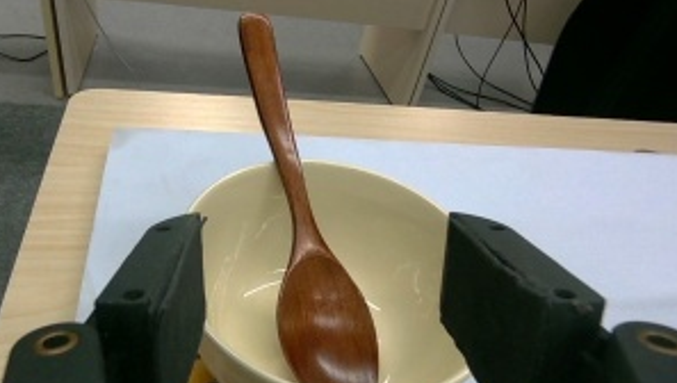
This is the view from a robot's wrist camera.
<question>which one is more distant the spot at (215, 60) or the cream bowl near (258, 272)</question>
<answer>the spot at (215, 60)</answer>
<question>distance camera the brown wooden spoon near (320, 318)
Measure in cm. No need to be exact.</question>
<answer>around 20 centimeters</answer>
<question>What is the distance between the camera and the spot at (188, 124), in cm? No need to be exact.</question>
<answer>around 39 centimeters</answer>
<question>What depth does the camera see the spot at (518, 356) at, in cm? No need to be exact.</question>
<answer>around 8 centimeters</answer>
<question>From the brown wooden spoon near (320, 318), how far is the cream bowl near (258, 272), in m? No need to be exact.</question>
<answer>around 0.05 meters</answer>
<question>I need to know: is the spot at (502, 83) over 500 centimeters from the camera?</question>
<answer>no</answer>
